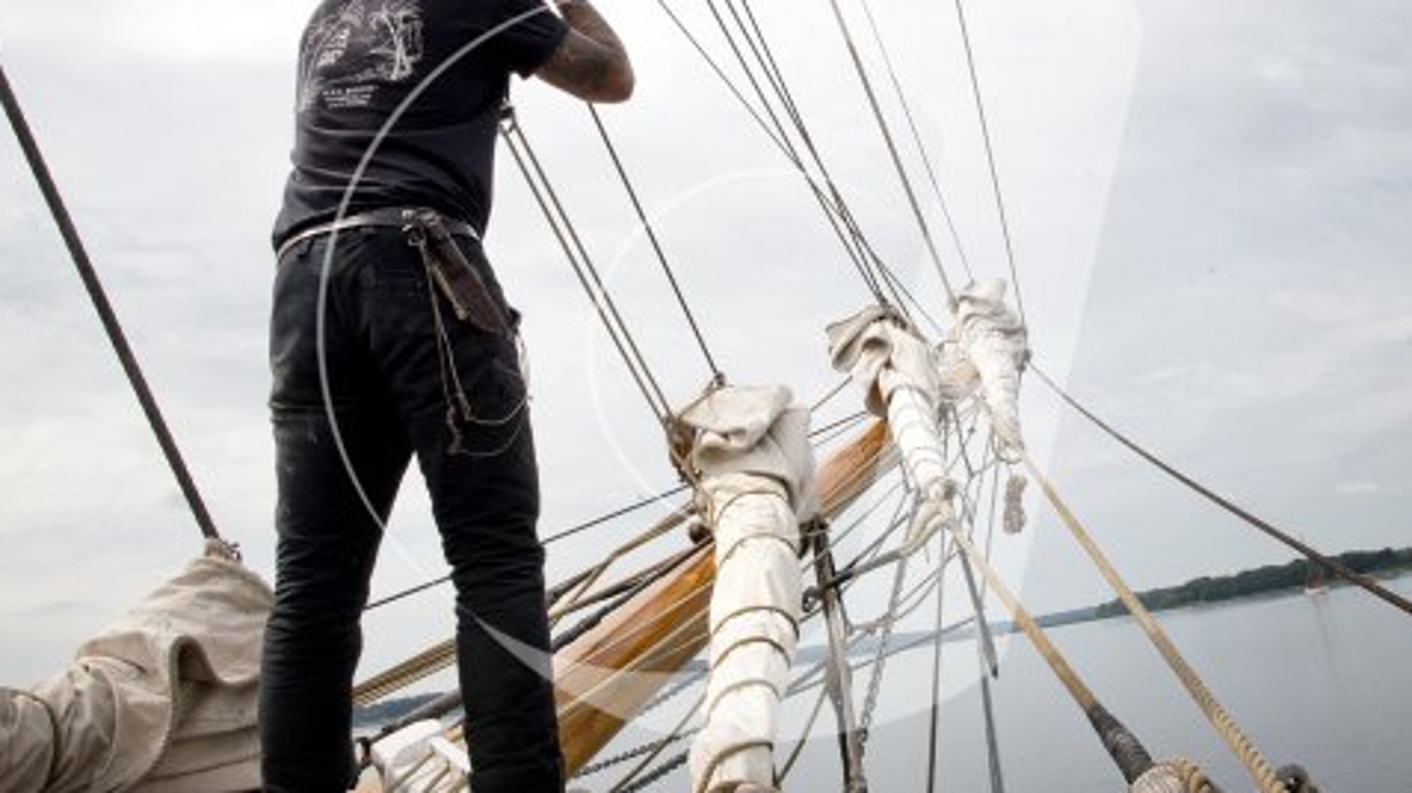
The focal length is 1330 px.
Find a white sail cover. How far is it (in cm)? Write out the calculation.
Pixel: (747, 569)
Edge pixels: (741, 782), (753, 389)
Size in the image = √((753 - 741)² + (782 - 389)²) = 393 px
Actual size ≈ 84.8 cm
Distance = focal length × actual size / size in the image = 1330 × 84.8 / 393 = 287.0 cm
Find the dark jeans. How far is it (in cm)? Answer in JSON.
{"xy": [350, 504], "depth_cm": 218.6}
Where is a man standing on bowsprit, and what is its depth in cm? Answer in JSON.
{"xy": [412, 374], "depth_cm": 210.7}
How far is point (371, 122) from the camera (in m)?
2.249
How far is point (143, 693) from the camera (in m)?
2.656
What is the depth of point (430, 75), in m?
2.264
